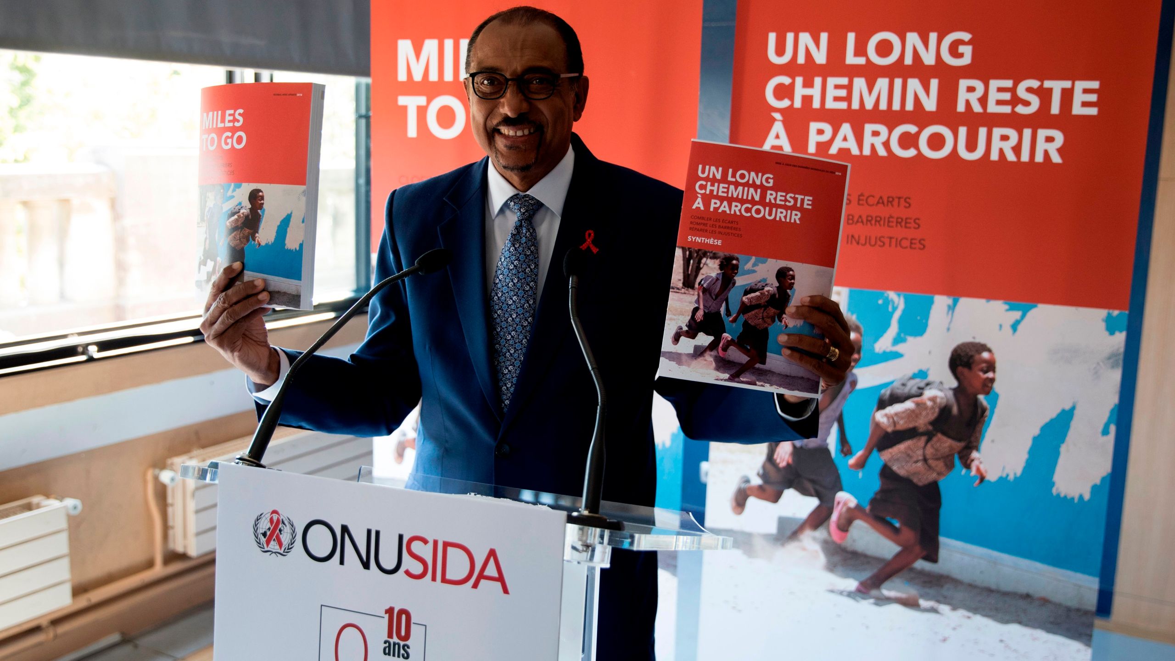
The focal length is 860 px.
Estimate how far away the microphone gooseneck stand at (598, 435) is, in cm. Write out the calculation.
Edges: (566, 253), (598, 528)
True span ≈ 29.0 cm
Apparent span = √((598 − 566)² + (528 − 253)²) = 277 px
Distance = focal length × true span / apparent span = 860 × 29.0 / 277 = 90.0 cm
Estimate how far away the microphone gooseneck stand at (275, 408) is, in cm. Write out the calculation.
Edges: (430, 250), (237, 463)
True span ≈ 35.7 cm
Apparent span = √((430 − 237)² + (463 − 250)²) = 287 px
Distance = focal length × true span / apparent span = 860 × 35.7 / 287 = 107.0 cm
